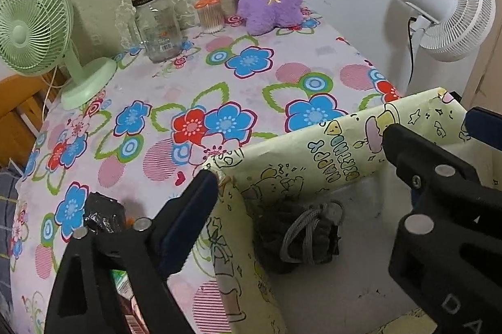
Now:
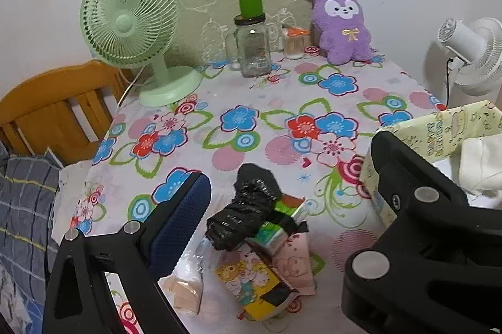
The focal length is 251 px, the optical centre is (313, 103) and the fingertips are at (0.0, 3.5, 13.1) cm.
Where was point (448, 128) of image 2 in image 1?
[360, 141]
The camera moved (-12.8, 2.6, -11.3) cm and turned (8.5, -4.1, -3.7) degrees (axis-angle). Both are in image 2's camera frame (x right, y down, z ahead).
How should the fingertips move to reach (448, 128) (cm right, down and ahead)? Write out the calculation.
Same point in image 1: (360, 141)
Lens distortion: too large to triangulate
Depth by eye ≈ 28.7 cm
Right of the camera ≈ 17.3 cm
Down from the camera ≈ 3.2 cm
From the fingertips = (right, down, depth) − fingertips = (17.3, 3.2, 28.7) − (0.0, 3.5, 13.1) = (17.3, -0.3, 15.6) cm
Would the fingertips close on that exact spot? no
